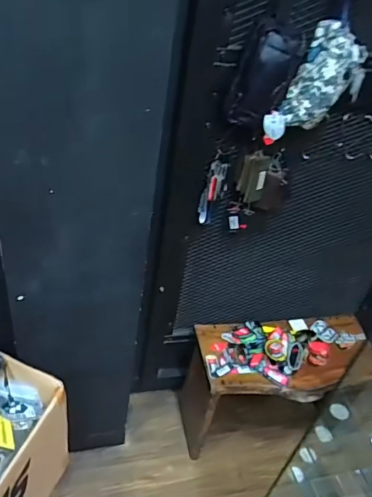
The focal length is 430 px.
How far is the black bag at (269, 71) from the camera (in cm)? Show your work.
Opposite edges: (284, 24), (241, 125)
Actual size: about 24.1 cm
Size in the image = sqrt((284 - 241)^2 + (125 - 24)^2) = 110 px
Distance = focal length * actual size / size in the image = 430 * 24.1 / 110 = 94.2 cm
